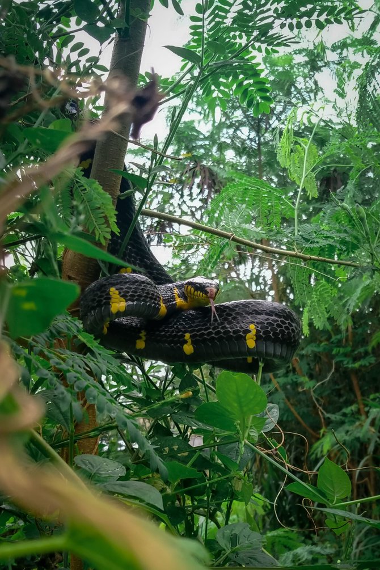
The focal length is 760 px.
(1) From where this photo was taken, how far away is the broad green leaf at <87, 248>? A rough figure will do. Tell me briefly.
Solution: 61 centimetres.
